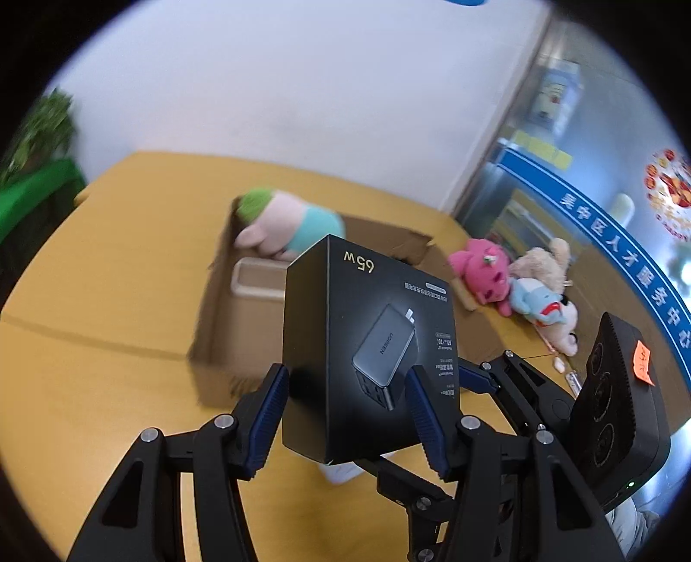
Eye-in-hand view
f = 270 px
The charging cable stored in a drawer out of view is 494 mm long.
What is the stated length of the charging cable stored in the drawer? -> The stated length of the charging cable is 494 mm.
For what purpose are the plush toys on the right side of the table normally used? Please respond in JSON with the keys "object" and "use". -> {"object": "plush toys", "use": "playing and cuddling"}
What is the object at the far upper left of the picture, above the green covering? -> It is a leafy green plant.
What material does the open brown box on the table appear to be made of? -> The open brown box appears to be made of cardboard.
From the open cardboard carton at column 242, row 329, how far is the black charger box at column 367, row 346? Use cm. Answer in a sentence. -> A string stretched from the open cardboard carton at column 242, row 329 to the black charger box at column 367, row 346 would measure 26.7 cm.
